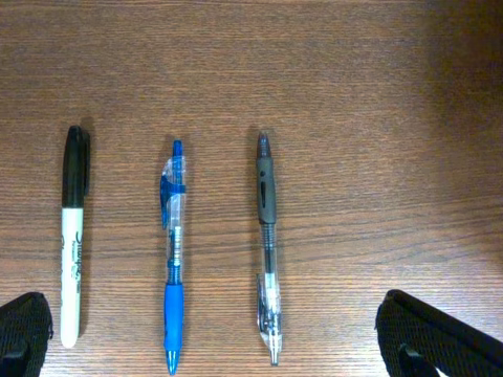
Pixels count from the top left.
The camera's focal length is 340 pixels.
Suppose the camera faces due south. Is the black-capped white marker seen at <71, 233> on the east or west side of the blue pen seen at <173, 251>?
east

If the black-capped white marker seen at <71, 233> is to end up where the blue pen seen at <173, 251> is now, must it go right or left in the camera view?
right

